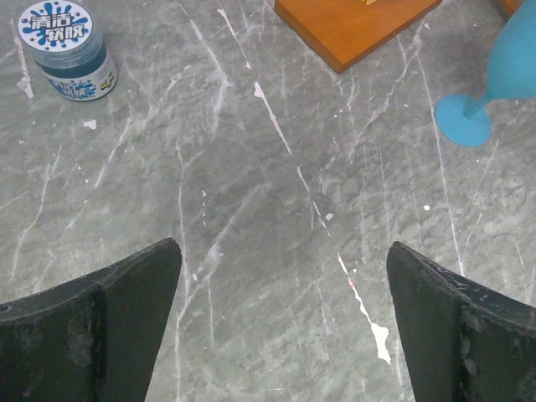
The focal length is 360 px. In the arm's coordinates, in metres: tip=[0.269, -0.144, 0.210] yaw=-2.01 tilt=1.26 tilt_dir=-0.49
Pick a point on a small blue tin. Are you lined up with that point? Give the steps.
Small blue tin: at (57, 25)
Spot straight below the gripper: (251, 299)
Offset right in the image ≈ -0.188 m
Offset up in the image ≈ 0.219 m
Image right, in the arm's axes = (cos(yaw), sin(yaw)) = (cos(-2.01), sin(-2.01)) = (-0.425, -0.905)
Image up, in the arm's axes = (-sin(yaw), cos(yaw)) = (0.905, -0.425)
Move = offset right × image right + offset up × image up = -0.188 × (-0.425, -0.905) + 0.219 × (0.905, -0.425) = (0.278, 0.077) m
Target = tip + move = (0.269, -0.144) + (0.278, 0.077) = (0.547, -0.067) m
Length of the move = √(0.278² + 0.077²) = 0.288 m
Lined up (within 0.02 m)? 0.288 ≥ 0.02, so no
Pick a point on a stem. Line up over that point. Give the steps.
Stem: at (476, 105)
Spot straight below the gripper: (251, 299)
Offset right in the image ≈ 0.244 m
Offset up in the image ≈ 0.223 m
Image right, in the arm's axes = (cos(yaw), sin(yaw)) = (cos(-2.01), sin(-2.01)) = (-0.425, -0.905)
Image up, in the arm's axes = (-sin(yaw), cos(yaw)) = (0.905, -0.425)
Move = offset right × image right + offset up × image up = 0.244 × (-0.425, -0.905) + 0.223 × (0.905, -0.425) = (0.098, -0.316) m
Target = tip + move = (0.269, -0.144) + (0.098, -0.316) = (0.367, -0.460) m
Length of the move = √(0.098² + (-0.316)²) = 0.331 m
Already lined up (within 0.02 m)? 0.331 ≥ 0.02, so no
